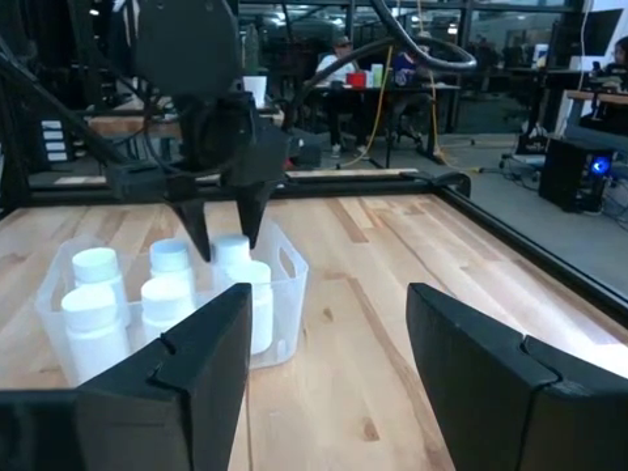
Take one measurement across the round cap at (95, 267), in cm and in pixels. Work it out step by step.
Actual size ≈ 2.6 cm
Edges: (92, 248), (99, 282)
Size in the image = √((99 - 92)² + (282 - 248)²) = 35 px
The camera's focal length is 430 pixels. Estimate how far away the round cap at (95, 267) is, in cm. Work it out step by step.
Distance from the camera = focal length × actual size / size in the image = 430 × 2.6 / 35 = 31.9 cm
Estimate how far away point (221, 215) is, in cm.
68.6
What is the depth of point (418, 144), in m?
4.89
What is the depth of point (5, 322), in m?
0.41
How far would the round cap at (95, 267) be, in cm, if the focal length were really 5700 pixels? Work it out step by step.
Distance from the camera = focal length × actual size / size in the image = 5700 × 2.6 / 35 = 423.4 cm
